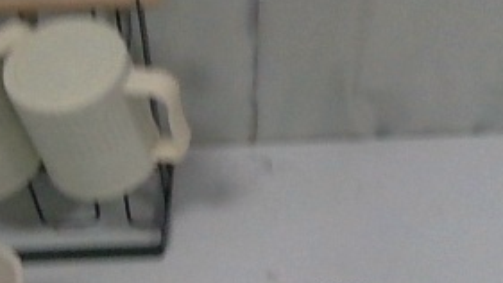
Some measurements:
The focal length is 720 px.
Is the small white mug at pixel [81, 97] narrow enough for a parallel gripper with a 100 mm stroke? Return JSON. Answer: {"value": true}
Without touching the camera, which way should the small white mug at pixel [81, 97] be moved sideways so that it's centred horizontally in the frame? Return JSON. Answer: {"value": "right"}
